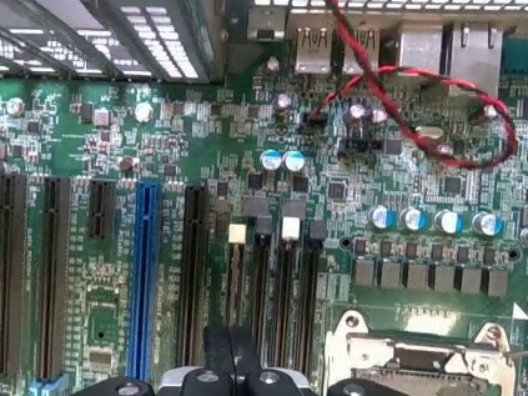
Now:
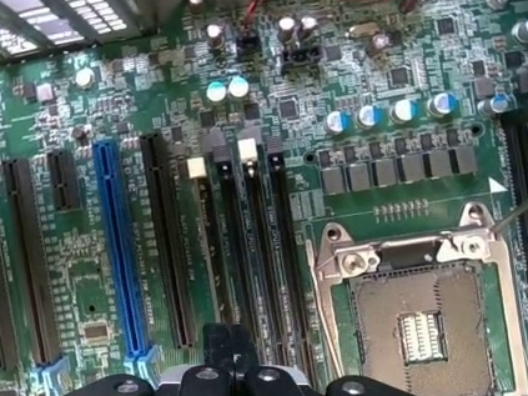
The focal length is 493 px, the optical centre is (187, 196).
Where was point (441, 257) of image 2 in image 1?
[449, 368]
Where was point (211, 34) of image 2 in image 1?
[280, 103]
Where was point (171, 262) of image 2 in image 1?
[190, 311]
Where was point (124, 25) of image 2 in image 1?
[195, 73]
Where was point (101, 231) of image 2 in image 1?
[126, 264]
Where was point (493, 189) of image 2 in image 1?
[516, 315]
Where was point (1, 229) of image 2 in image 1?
[29, 238]
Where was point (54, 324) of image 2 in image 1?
[61, 341]
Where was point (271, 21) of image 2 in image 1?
[340, 101]
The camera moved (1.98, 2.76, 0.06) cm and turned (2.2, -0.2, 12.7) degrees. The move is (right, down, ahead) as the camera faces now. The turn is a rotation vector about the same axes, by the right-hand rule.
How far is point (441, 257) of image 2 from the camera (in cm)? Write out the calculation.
Same point in image 1: (449, 368)
Lens distortion: small
Without the rotation = (449, 368) rotated by (-2.2, 0.2, -12.7) degrees = (488, 326)
Parallax in y = 326 - 257 = 69 px
Pixels from centre = 326 - 196 = 130 px
Depth = (focal length * move down - pixels from centre * move ahead) / parallax = (493 * 2.76 - 130 * 0.06) / 69 = (1360.68 - 7.8) / 69 = 1352.88 / 69 = 19.6 cm
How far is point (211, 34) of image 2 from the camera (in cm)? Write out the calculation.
Same point in image 1: (280, 103)
Lens distortion: small
Without the rotation = (280, 103) rotated by (-2.2, 0.2, -12.7) degrees = (261, 104)
Parallax in y = 104 - 34 = 70 px
Pixels from centre = 104 - 196 = -92 px
Depth = (focal length * move down - pixels from centre * move ahead) / parallax = (493 * 2.76 - (-92) * 0.06) / 70 = (1360.68 - (-5.52)) / 70 = 1366.2 / 70 = 19.5 cm
